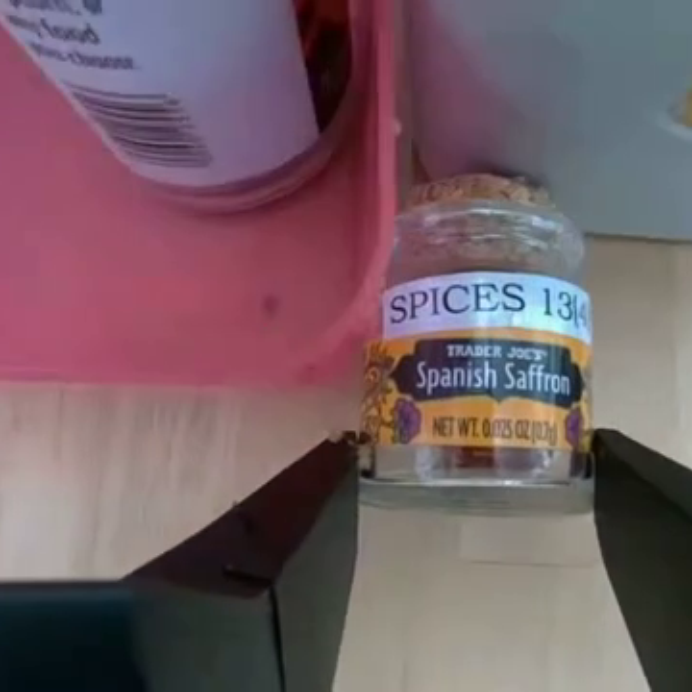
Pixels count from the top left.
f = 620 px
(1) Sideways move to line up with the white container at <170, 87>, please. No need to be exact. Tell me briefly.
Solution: For the white container at <170, 87>: 2 inches to the left.
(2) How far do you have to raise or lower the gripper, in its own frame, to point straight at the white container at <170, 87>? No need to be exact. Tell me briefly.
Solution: Should be 2 inches up.
